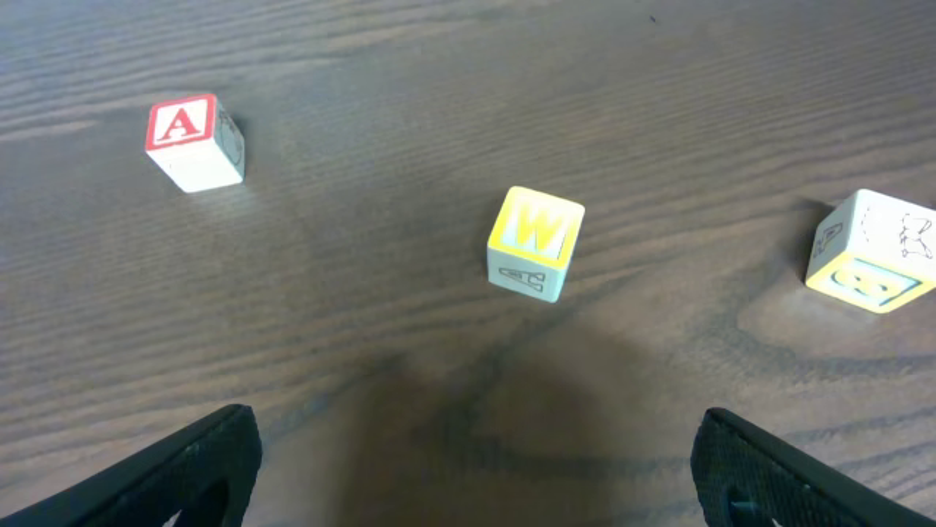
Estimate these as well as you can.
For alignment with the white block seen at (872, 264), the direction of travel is right.
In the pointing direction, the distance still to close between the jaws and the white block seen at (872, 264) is three inches.
